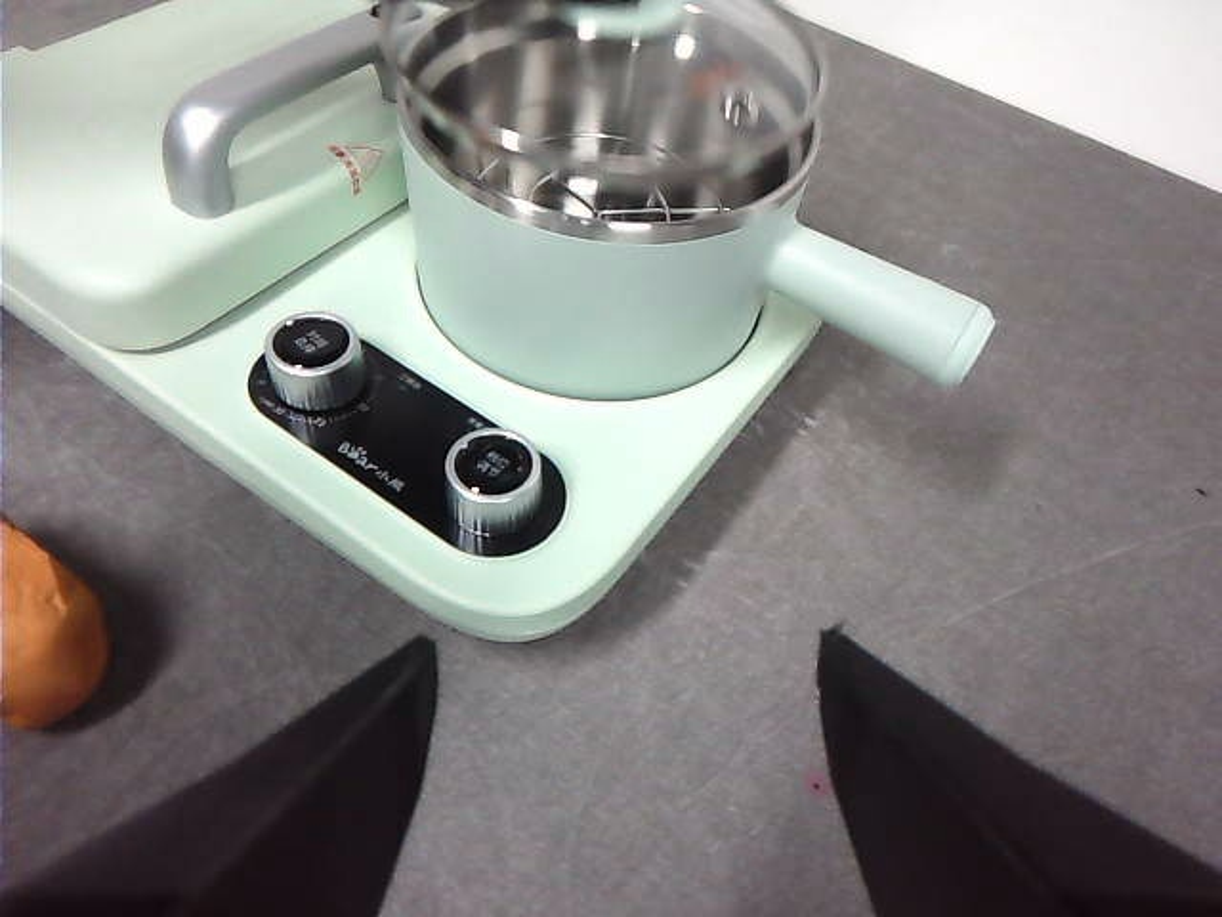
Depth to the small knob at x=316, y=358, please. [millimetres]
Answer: 311 mm
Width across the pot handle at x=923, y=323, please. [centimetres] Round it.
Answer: 3 cm
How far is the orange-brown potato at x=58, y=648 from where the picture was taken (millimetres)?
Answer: 278 mm
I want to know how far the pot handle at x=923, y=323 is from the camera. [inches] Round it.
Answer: 12 in
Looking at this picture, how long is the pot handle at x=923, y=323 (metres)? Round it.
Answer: 0.08 m
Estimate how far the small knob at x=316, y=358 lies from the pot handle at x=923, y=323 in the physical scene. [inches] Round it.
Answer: 8 in
